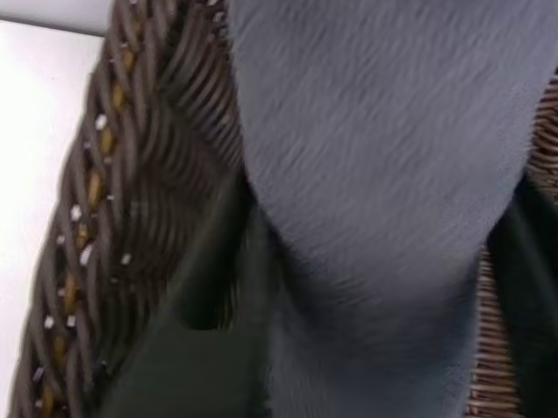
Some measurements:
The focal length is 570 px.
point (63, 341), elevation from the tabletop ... 10 cm.
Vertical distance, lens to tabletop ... 24 cm.
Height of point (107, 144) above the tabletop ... 11 cm.
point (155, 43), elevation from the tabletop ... 11 cm.
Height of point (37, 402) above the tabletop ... 10 cm.
